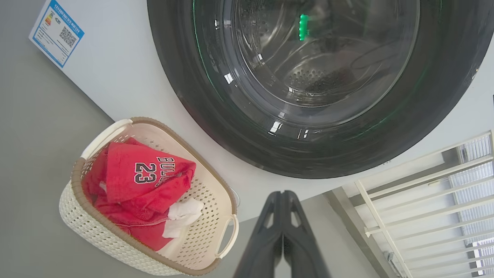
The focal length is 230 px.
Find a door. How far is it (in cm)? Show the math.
Pixel: (440, 90)
Endpoints: (172, 88), (468, 88)
Size in the image = 468 - 172 = 296 px
Physical size ≈ 47.3 cm
Distance from the camera = focal length * physical size / size in the image = 230 * 47.3 / 296 = 36.8 cm
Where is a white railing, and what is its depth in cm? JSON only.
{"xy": [431, 192], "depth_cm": 154.4}
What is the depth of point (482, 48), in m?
0.296
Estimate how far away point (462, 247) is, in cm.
169.8
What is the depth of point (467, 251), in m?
1.699
